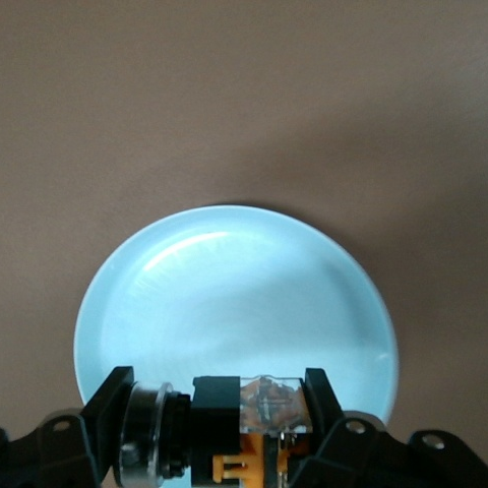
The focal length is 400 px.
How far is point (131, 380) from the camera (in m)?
0.15
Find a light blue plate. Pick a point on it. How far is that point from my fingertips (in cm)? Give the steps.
Where the fingertips would meet: at (218, 397), depth ≈ 16.4 cm
Light blue plate: at (218, 290), depth ≈ 23.2 cm
Ahead = object depth − fingertip depth = 23.2 − 16.4 = 6.8 cm
Right of the fingertips ≈ -0.4 cm
Down from the fingertips ≈ -3.8 cm
Total distance = √(ahead² + right² + down²) = √(6.8² + (-0.4)² + (-3.8)²) = 7.8 cm
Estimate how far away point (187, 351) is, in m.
0.24
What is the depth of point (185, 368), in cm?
24.0
